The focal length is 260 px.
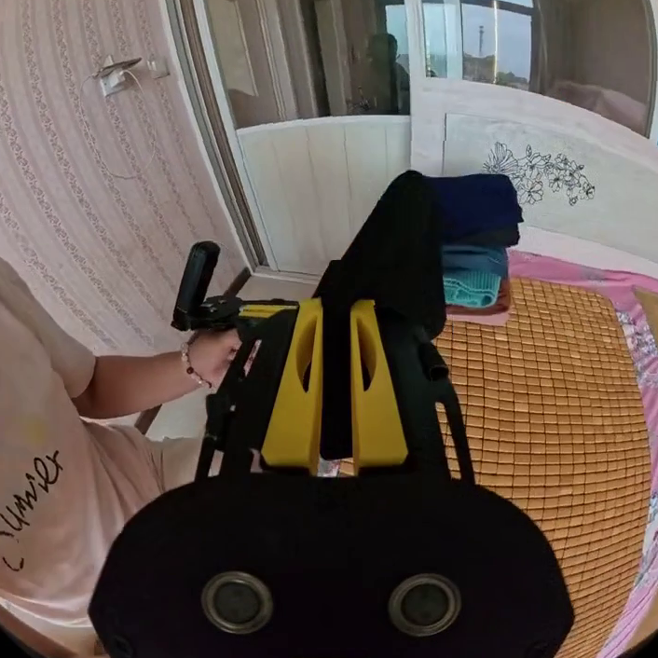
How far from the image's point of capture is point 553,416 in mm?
501

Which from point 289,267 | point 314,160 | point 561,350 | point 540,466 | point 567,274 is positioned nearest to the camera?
point 540,466

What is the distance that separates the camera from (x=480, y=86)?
0.476 meters

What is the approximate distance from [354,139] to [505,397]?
1.042 m

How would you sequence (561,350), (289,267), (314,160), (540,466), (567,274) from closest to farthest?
(540,466), (561,350), (567,274), (314,160), (289,267)

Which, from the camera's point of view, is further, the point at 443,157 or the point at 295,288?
the point at 295,288

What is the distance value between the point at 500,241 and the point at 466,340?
29.3 centimetres

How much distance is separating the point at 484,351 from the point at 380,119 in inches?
34.95

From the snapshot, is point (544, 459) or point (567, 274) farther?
point (567, 274)

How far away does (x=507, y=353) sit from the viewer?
62.8cm

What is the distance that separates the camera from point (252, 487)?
0.052 m

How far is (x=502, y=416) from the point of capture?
0.538 metres

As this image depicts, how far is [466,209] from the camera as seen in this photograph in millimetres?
545

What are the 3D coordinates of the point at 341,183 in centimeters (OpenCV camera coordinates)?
(5.4, -64.7, 104.3)

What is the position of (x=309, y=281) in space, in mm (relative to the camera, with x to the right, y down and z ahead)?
(-123, -296, 1621)

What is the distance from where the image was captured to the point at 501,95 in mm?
473

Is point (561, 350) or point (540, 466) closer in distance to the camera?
point (540, 466)

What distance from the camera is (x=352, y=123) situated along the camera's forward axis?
31.96 inches

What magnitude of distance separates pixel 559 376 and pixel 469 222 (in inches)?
19.78

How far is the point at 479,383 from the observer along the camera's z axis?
59.9 cm

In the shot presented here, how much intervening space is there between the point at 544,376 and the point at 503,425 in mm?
199

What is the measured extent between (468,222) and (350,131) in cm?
66.4

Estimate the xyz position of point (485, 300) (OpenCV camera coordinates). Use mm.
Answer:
(369, -60, 547)
